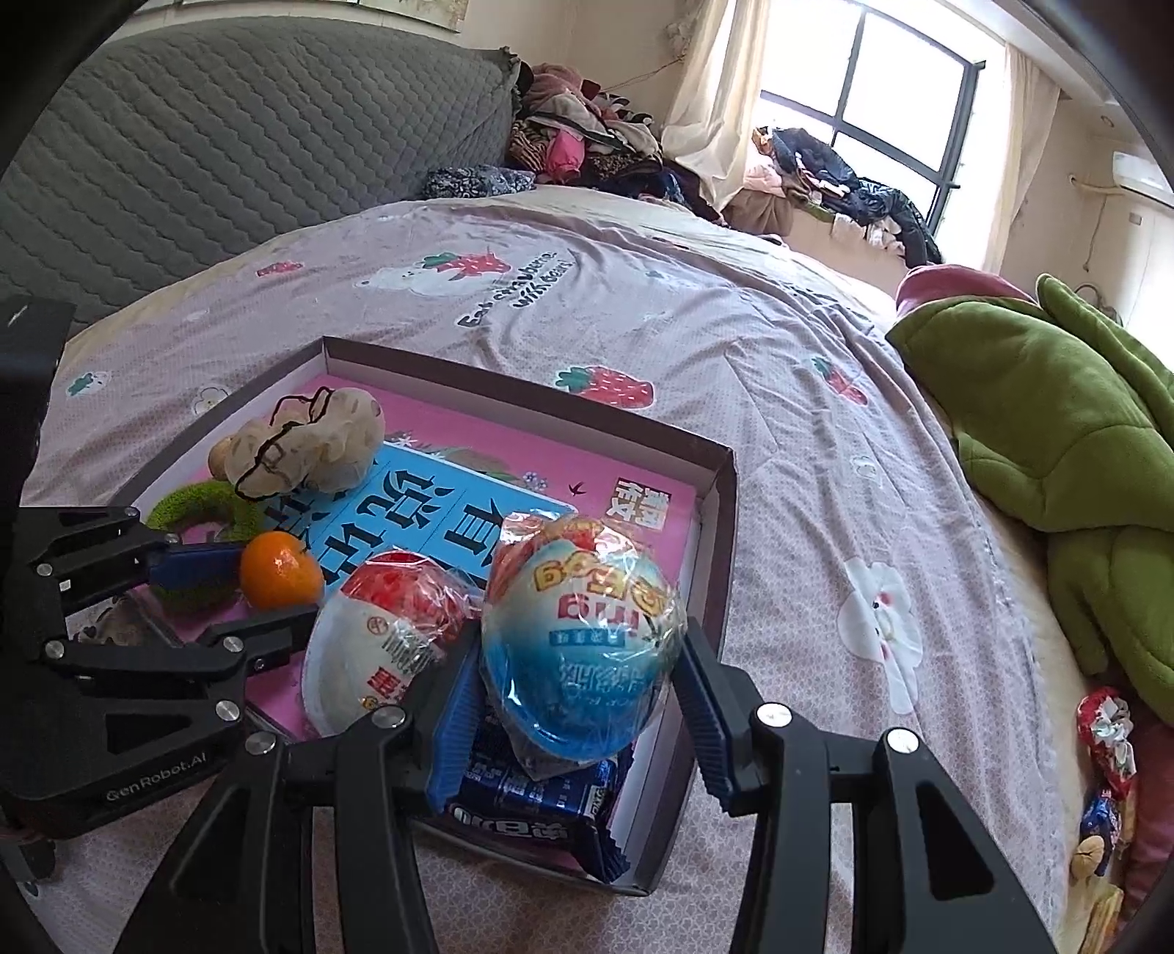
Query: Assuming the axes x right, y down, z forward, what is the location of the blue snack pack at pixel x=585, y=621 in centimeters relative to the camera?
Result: [0.1, 2.3, 9.6]
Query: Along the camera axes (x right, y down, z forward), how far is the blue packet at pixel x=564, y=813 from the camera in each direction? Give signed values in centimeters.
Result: [-0.5, 7.6, 9.6]
